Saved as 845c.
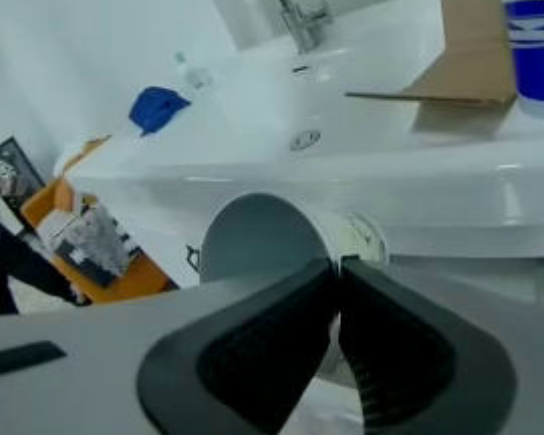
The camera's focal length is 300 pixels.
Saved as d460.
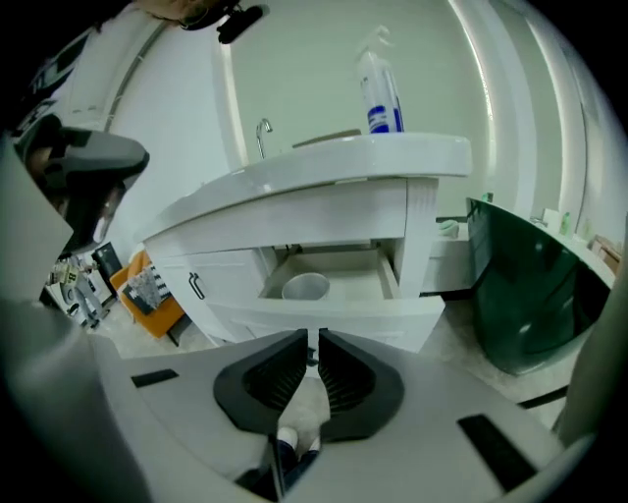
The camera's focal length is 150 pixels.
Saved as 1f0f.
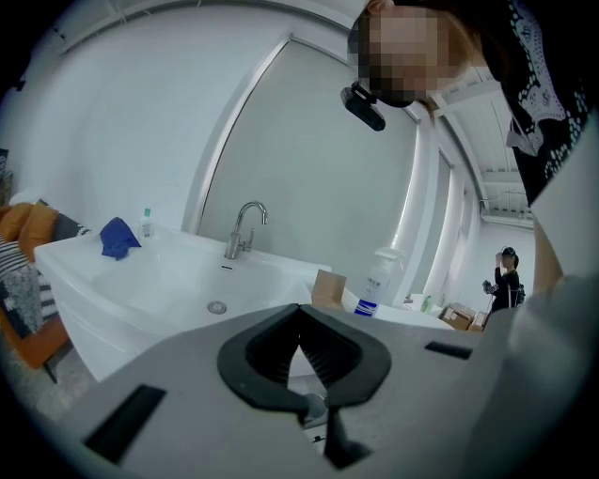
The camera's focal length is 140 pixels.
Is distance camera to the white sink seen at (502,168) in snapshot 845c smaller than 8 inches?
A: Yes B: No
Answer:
A
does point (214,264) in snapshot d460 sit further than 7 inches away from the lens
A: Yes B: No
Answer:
A
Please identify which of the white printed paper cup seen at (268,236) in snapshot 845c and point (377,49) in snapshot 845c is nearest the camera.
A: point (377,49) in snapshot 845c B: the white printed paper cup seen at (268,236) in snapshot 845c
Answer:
B
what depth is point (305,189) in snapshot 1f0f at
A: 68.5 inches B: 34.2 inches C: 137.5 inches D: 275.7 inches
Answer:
B
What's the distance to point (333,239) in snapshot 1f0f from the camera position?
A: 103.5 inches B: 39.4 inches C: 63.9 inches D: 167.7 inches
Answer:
B
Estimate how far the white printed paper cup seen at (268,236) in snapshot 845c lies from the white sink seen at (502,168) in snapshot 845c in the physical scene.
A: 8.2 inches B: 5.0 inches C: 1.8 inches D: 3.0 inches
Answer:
B
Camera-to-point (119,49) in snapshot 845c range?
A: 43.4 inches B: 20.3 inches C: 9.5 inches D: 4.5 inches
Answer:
A
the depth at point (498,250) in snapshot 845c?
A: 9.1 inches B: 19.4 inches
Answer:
A
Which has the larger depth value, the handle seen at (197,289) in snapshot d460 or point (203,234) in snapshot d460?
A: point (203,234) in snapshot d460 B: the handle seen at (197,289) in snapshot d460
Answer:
B
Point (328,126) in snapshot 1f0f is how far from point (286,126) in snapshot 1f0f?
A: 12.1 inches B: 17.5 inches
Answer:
A
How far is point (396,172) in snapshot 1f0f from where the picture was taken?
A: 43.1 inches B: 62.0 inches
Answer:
A
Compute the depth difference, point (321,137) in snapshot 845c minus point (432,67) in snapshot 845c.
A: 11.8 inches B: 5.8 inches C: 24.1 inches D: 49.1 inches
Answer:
A
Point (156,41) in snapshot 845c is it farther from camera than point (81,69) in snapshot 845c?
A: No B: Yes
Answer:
A
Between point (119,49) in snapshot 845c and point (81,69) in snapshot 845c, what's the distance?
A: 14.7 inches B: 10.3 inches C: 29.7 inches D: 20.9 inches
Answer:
D
